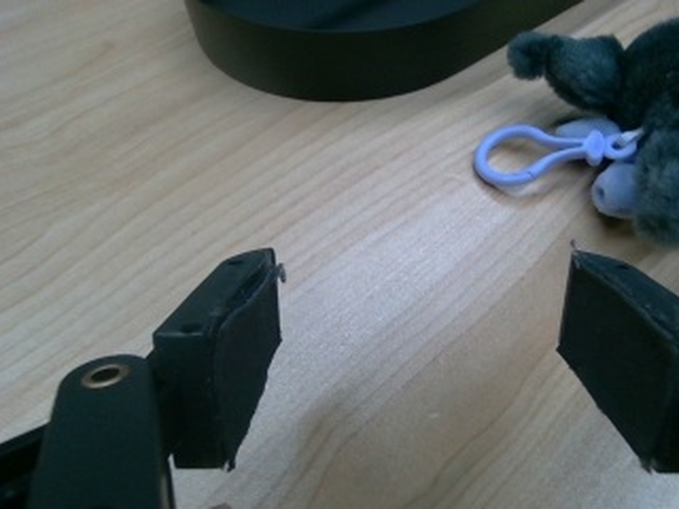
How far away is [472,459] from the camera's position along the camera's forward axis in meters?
0.112

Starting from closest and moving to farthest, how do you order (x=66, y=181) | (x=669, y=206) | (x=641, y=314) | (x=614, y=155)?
1. (x=641, y=314)
2. (x=669, y=206)
3. (x=614, y=155)
4. (x=66, y=181)

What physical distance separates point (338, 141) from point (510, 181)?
6.7 cm

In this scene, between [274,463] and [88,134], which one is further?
[88,134]

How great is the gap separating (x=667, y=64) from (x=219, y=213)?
15.0 cm

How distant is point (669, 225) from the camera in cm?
10.6

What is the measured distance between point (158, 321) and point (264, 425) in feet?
0.153

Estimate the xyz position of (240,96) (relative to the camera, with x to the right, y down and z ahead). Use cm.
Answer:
(-4.1, -6.7, 19.8)

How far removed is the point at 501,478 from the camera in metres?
0.109

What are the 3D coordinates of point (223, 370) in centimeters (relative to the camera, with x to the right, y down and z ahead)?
(-1.8, 1.8, 7.4)

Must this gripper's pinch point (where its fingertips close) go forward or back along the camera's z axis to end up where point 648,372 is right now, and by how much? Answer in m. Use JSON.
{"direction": "back", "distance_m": 0.046}

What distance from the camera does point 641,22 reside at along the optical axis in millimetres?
211

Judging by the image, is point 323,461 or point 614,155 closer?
point 323,461

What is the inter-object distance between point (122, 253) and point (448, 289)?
10.6 centimetres

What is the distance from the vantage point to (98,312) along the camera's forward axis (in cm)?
14.5

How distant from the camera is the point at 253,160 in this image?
17.6cm

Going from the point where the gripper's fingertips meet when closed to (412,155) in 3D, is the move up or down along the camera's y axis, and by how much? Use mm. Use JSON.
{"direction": "up", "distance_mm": 45}

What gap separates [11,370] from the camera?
137mm

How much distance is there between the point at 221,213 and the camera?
16.3cm

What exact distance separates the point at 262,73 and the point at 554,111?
12.0 centimetres

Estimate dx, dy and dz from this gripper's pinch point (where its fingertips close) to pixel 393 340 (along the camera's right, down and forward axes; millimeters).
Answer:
(-3, 17, 20)

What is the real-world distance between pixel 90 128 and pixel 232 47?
66 mm

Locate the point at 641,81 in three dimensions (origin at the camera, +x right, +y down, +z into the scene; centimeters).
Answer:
(9.5, -5.5, 13.7)

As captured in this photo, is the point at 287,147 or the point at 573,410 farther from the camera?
the point at 287,147

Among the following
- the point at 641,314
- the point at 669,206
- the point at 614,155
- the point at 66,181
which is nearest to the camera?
the point at 641,314

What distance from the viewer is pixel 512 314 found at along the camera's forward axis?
0.133m

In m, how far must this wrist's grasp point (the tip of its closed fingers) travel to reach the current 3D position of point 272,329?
0.037
